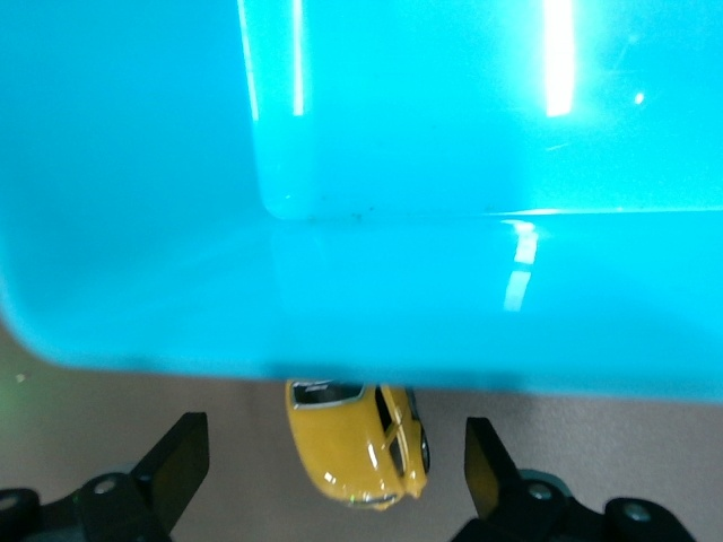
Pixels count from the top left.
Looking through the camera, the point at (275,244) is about 5.8 inches away.
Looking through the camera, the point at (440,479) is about 7.7 inches away.
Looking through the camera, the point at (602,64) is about 5.6 inches away.
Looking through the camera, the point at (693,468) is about 6.8 inches away.
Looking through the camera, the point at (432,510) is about 8.0 inches away.
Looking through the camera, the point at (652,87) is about 5.5 inches away.
